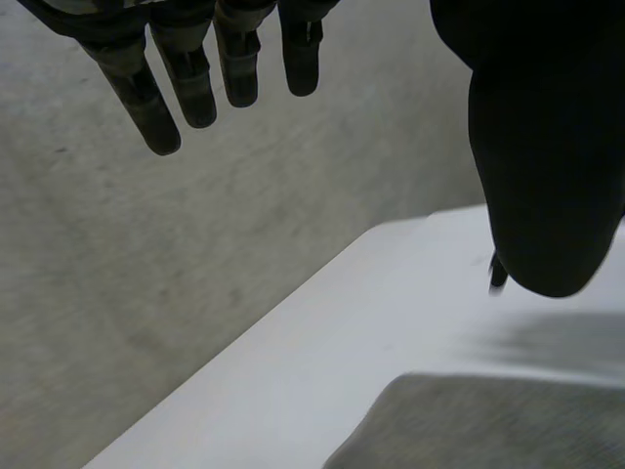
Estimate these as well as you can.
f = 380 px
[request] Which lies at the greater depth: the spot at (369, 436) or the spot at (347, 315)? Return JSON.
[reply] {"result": "spot at (347, 315)"}
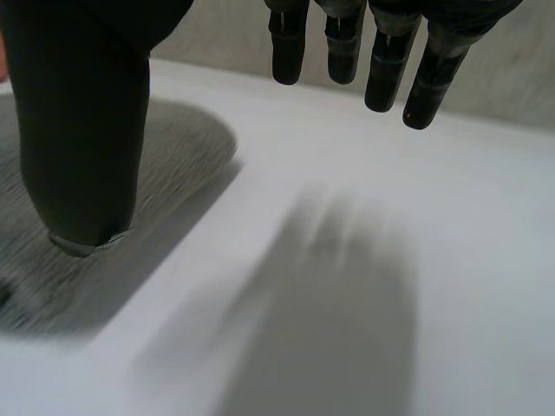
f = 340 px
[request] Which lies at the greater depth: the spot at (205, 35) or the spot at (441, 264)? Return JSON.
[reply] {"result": "spot at (205, 35)"}
